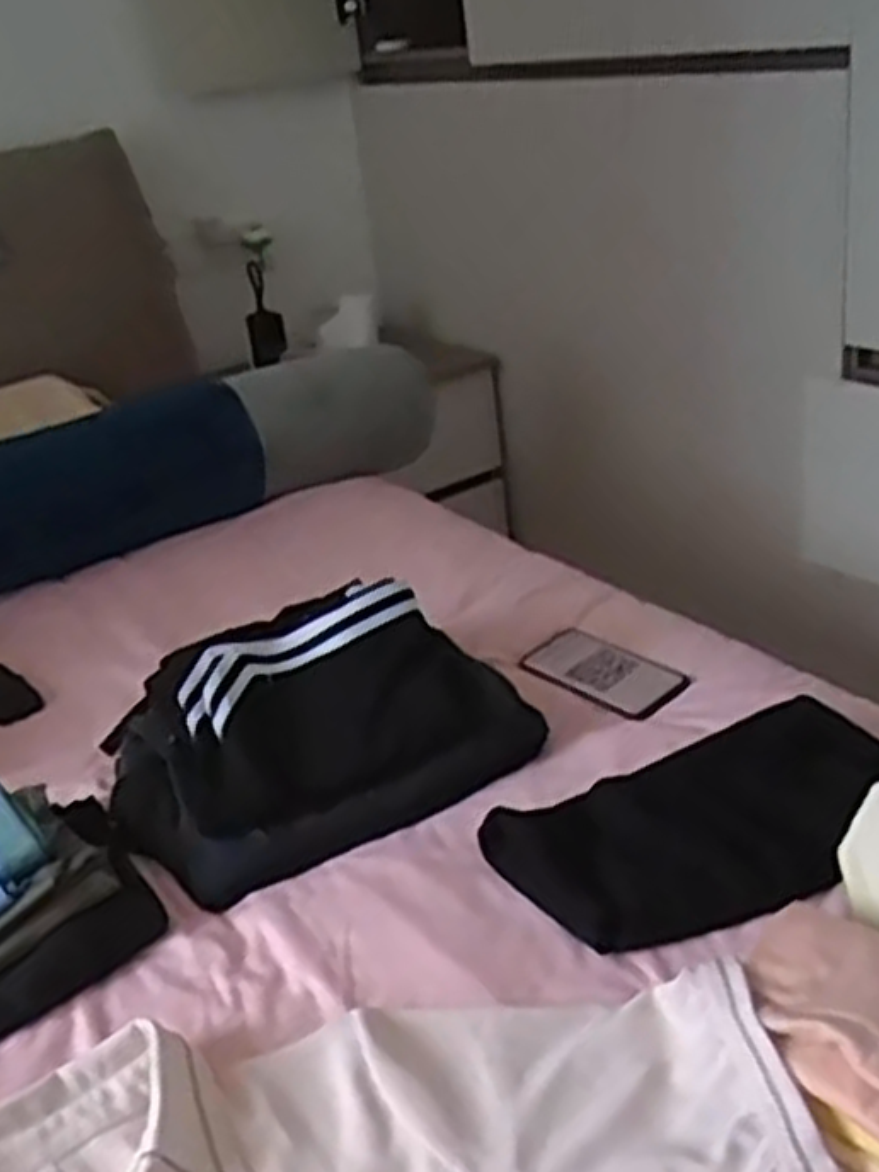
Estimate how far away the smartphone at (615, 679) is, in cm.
115.1
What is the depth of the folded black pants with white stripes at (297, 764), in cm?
102.3
